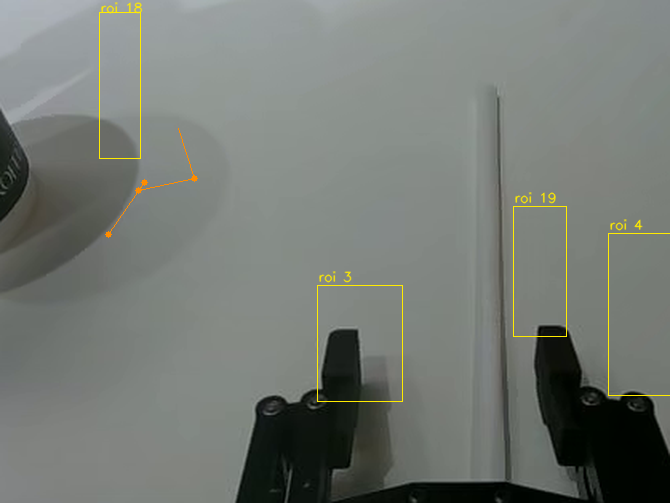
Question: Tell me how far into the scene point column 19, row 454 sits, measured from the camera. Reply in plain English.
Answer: It's roughly 0.188 metres from the lens.

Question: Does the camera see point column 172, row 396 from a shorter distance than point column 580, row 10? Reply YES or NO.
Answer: YES.

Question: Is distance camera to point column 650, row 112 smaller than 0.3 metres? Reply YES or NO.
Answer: YES.

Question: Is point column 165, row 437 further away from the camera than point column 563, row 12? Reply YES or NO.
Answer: NO.

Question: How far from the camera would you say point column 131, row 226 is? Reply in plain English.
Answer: The camera is 0.235 metres from point column 131, row 226.

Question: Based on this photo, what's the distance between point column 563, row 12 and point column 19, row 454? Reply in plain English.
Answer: About 0.270 metres.

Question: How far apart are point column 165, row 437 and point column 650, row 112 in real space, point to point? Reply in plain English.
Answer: Roughly 0.203 metres.

